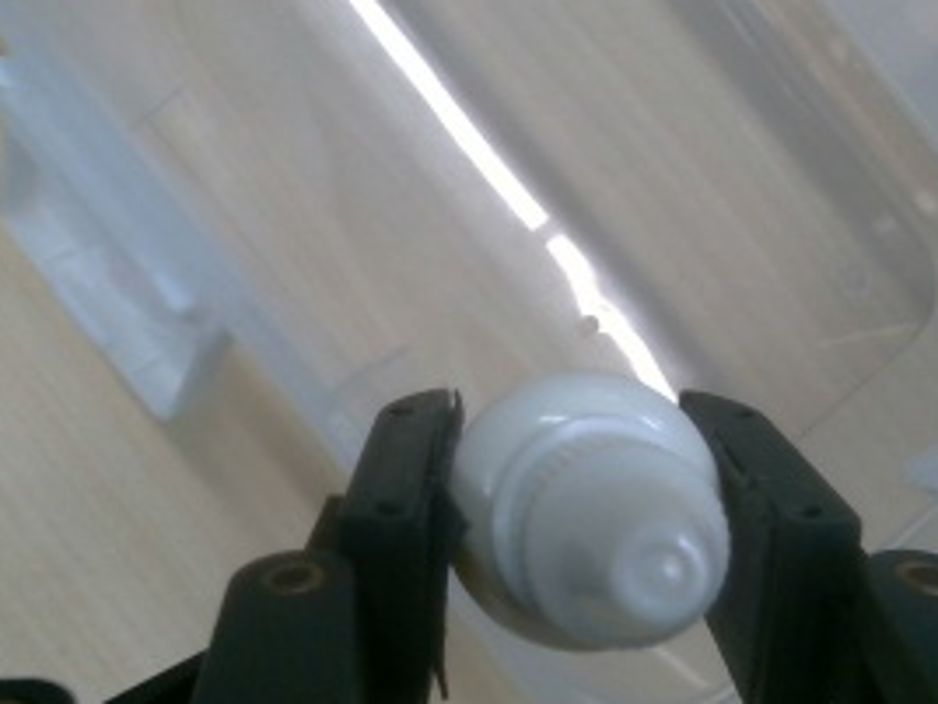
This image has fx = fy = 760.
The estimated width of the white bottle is 3 centimetres.
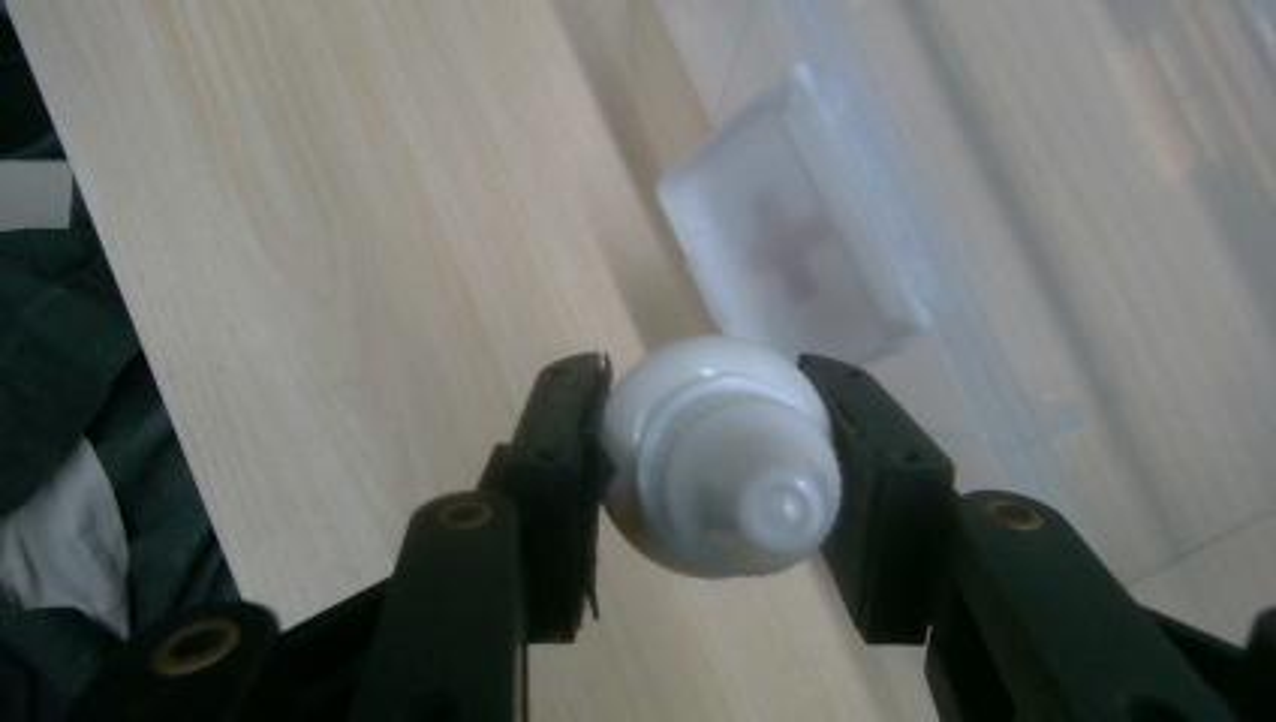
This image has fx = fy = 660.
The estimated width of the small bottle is 3 centimetres.
